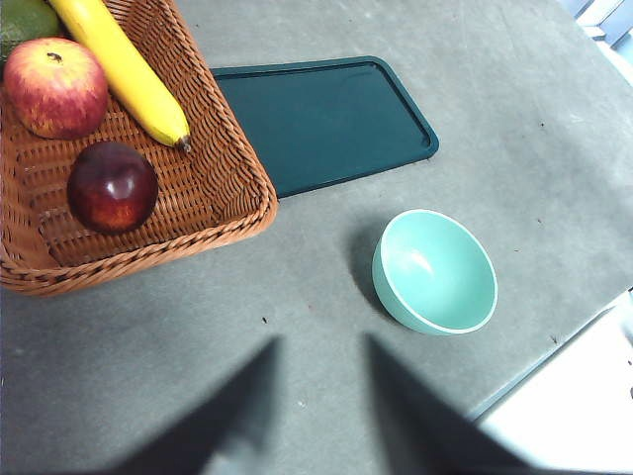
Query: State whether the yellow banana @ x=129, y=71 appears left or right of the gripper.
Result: Left
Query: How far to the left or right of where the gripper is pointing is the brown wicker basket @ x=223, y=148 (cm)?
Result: Left by 8.8 cm
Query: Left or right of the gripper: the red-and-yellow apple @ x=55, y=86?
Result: Left
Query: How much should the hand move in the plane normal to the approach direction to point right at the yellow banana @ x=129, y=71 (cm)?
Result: Left by 16.5 cm / up by 6.9 cm
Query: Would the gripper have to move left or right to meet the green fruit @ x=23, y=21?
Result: Left
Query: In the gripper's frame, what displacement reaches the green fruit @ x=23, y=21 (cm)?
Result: Left by 23.6 cm / up by 10.8 cm / forward by 28.1 cm
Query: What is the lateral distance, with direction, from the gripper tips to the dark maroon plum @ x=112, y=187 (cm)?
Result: Left by 14.5 cm
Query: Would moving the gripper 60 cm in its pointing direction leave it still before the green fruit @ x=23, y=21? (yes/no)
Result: No
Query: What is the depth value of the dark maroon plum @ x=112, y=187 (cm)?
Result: About 30.6 cm
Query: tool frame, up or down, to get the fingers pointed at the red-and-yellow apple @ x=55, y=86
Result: Up
